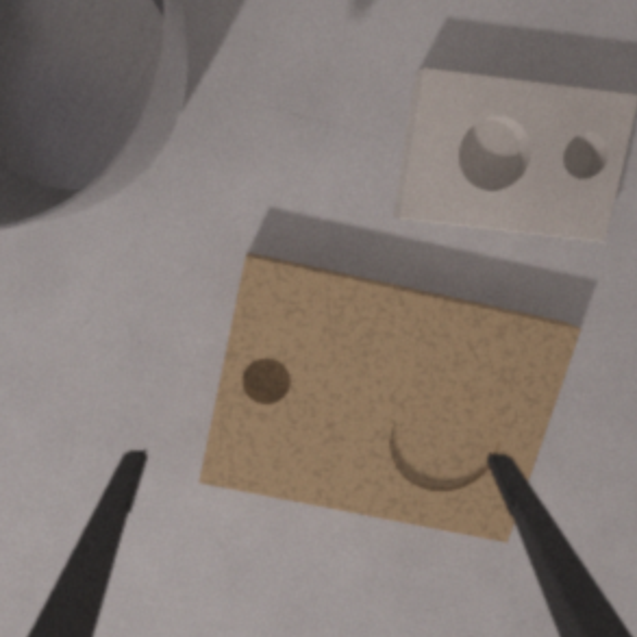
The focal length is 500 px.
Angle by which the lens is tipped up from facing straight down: 14°
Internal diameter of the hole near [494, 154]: 3.0 centimeters
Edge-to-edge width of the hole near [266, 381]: 2.2 centimeters
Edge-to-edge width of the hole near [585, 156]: 1.9 centimeters
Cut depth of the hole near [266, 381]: 1.2 centimeters
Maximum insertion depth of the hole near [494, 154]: 1.0 centimeters
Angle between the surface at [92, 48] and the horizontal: 0°
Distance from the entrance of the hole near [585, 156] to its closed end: 1.1 centimeters
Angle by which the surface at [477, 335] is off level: 0°
